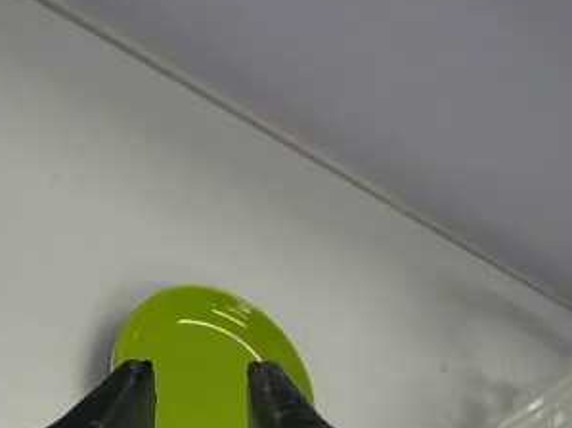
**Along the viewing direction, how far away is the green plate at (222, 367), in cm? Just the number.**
51.5

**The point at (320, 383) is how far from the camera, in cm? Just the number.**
57.8

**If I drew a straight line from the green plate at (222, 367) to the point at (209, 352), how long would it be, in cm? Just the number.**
1.4

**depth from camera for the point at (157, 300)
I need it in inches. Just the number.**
19.7

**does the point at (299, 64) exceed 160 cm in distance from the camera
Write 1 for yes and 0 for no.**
0

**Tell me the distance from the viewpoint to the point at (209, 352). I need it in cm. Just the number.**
51.6

